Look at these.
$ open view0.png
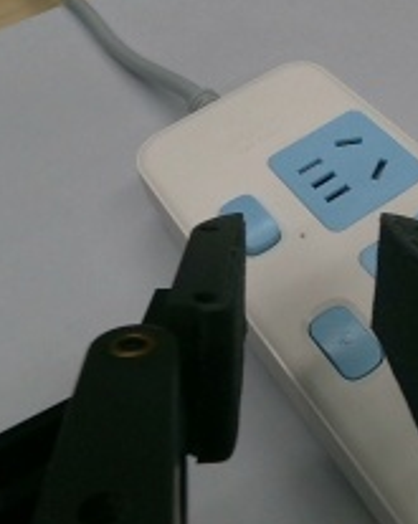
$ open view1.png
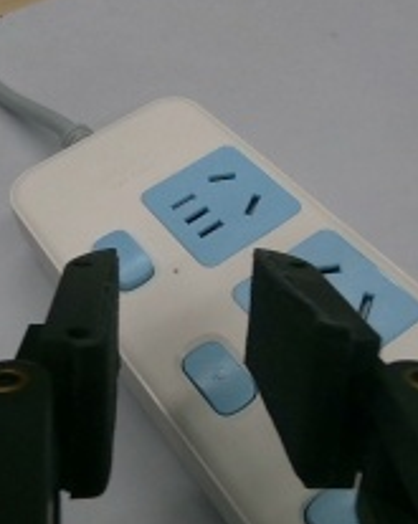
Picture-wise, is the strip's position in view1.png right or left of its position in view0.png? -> left
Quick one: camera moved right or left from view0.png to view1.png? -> right
